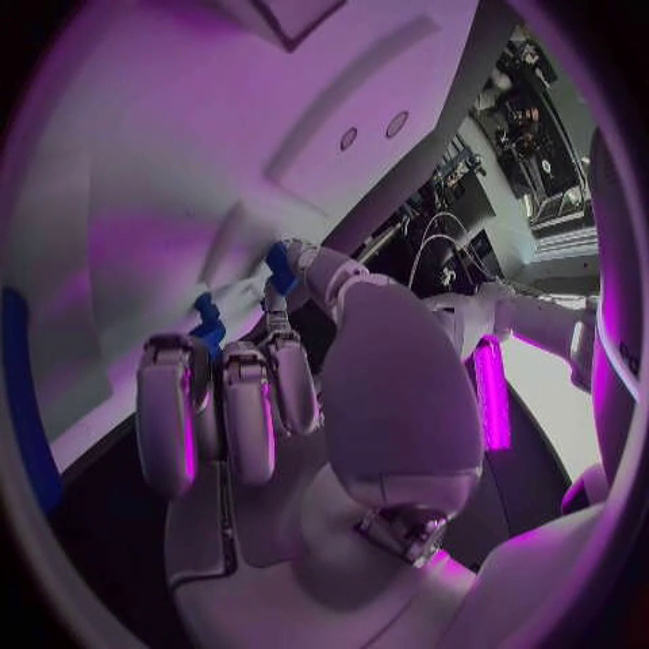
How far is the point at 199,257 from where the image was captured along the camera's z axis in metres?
0.085

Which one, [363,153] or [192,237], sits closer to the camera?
[192,237]

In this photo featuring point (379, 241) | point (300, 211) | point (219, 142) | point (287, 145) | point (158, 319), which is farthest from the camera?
point (379, 241)

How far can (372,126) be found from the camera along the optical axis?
0.085 meters

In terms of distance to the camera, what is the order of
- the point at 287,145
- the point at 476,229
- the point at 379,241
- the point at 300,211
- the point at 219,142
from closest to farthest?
1. the point at 219,142
2. the point at 287,145
3. the point at 300,211
4. the point at 476,229
5. the point at 379,241

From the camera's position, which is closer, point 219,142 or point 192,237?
point 219,142

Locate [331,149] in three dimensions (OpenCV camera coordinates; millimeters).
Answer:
(7, -78, 85)

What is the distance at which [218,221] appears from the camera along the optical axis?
0.253 ft

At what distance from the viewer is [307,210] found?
134 mm

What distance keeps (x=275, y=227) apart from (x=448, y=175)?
1437mm

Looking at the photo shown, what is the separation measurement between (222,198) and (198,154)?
0.079 ft

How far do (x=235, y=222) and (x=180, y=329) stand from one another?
3.52 inches

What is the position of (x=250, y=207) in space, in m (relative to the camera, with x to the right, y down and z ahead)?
(-0.036, -0.049, 0.086)

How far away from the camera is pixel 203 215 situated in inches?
2.64

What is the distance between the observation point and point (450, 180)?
92.1cm

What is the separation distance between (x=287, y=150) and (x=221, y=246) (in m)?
0.053

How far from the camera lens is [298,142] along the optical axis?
69 mm

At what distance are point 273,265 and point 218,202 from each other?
64 millimetres

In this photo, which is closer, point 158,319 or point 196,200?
point 196,200

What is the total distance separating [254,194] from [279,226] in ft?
0.131

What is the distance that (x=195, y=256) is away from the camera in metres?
0.082

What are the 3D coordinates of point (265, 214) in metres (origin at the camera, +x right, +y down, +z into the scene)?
(-0.032, -0.052, 0.098)

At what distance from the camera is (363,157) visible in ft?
0.373
